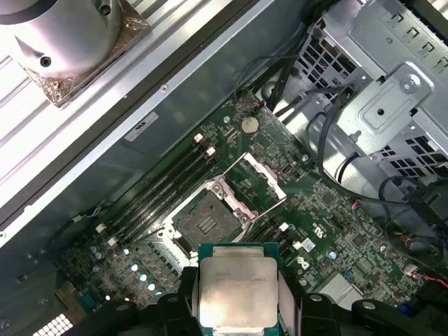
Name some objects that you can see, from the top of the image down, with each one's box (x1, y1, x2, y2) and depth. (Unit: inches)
- black cable: [232, 54, 298, 102], 11.6 in
- black cable: [247, 59, 285, 94], 13.5 in
- black cable: [274, 86, 346, 118], 13.4 in
- black cable: [317, 90, 407, 206], 9.9 in
- green motherboard: [57, 94, 421, 311], 12.7 in
- black cable: [304, 111, 327, 155], 13.1 in
- black cable: [337, 152, 360, 184], 12.8 in
- black cable: [378, 176, 424, 223], 12.0 in
- black cable: [45, 206, 102, 250], 11.7 in
- black cable: [410, 235, 444, 262], 11.6 in

